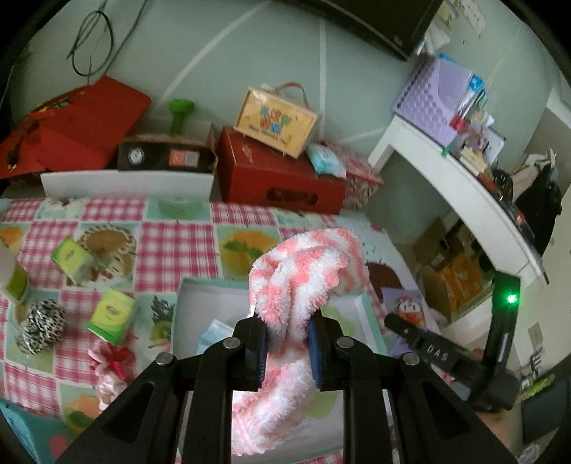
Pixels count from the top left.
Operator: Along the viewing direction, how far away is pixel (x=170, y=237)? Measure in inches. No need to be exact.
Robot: Maybe 12 inches.
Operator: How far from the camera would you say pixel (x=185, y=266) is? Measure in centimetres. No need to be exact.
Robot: Somewhere near 29 centimetres.
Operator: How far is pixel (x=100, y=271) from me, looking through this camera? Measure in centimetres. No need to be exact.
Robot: Roughly 22 centimetres.
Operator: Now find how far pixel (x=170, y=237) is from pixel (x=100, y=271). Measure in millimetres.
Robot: About 123 millimetres apart.
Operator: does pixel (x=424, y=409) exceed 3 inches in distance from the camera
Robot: No
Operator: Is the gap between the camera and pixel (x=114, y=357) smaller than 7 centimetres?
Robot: No
